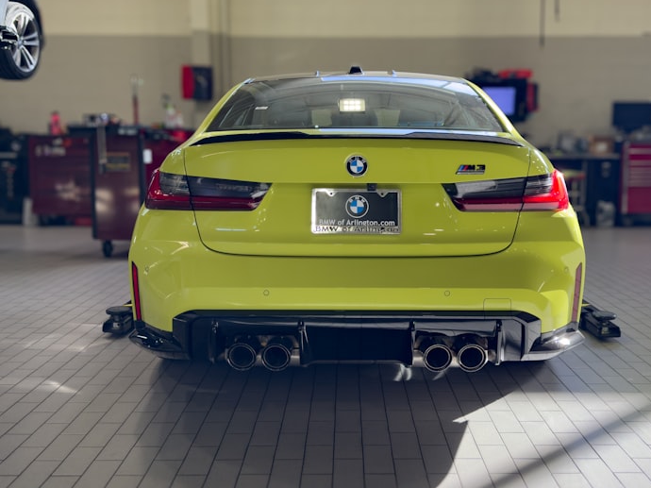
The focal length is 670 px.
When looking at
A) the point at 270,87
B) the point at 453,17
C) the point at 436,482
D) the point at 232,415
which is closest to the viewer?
the point at 436,482

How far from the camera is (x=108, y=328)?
3805 millimetres

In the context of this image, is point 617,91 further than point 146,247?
Yes

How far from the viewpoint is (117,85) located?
9441 mm

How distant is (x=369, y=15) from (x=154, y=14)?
3.02 m

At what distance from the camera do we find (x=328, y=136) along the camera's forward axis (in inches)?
91.6

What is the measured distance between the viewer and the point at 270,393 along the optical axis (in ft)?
9.57

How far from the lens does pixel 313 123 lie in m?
2.89

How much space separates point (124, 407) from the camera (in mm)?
2815

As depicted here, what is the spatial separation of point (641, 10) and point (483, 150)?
8.35 metres

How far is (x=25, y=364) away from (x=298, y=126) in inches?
71.9

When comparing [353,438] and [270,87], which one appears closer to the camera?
[353,438]

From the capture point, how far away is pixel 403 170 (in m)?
2.24

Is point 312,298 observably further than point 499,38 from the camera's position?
No

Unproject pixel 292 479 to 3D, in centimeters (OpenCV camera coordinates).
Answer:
(-10, 75, 218)

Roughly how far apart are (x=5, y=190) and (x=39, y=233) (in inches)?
58.9

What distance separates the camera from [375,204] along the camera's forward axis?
225 cm

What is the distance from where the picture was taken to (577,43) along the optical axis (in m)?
9.16

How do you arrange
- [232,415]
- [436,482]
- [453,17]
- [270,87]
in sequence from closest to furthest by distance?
[436,482] → [232,415] → [270,87] → [453,17]

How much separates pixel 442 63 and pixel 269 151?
757cm

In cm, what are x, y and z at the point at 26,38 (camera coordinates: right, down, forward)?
(-237, -164, 531)

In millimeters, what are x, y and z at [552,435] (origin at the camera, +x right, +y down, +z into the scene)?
(839, 706, 2473)

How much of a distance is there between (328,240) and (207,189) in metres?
0.46
